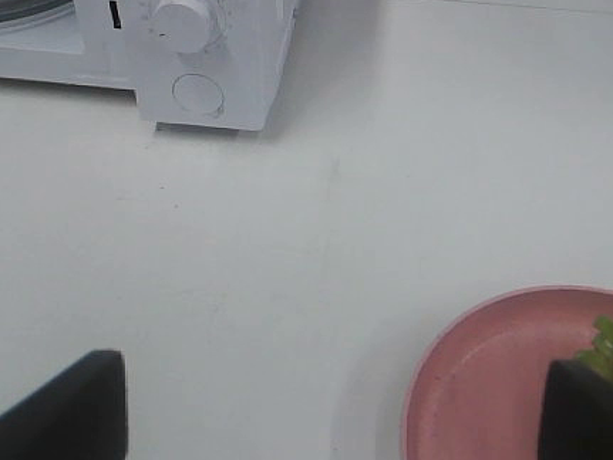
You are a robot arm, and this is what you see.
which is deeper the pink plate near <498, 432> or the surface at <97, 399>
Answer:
The pink plate near <498, 432>
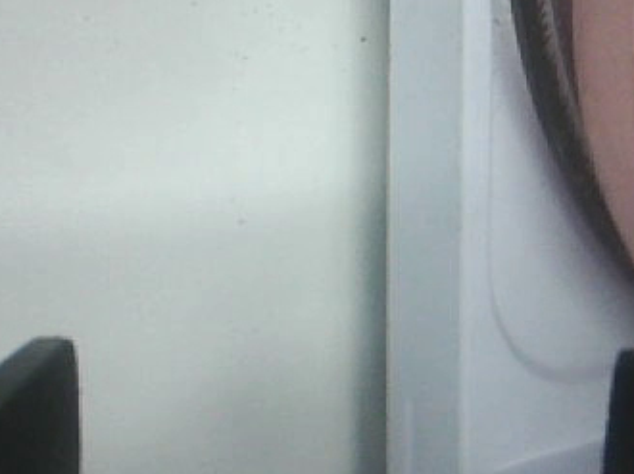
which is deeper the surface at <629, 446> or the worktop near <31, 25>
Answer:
The worktop near <31, 25>
